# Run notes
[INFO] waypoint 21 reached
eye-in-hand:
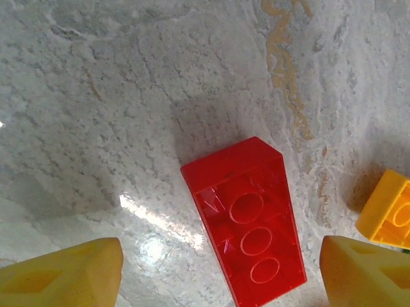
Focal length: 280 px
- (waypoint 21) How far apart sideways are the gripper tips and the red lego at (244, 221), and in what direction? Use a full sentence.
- With respect to the gripper tips, the lateral displacement of the red lego at (244, 221) is 8 mm to the right.
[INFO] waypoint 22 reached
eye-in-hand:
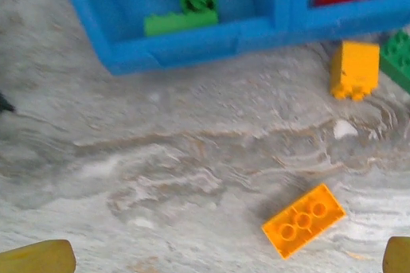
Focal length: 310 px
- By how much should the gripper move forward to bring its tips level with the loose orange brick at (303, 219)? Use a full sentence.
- The forward distance from the fingertips along the approach axis to the loose orange brick at (303, 219) is 136 mm.
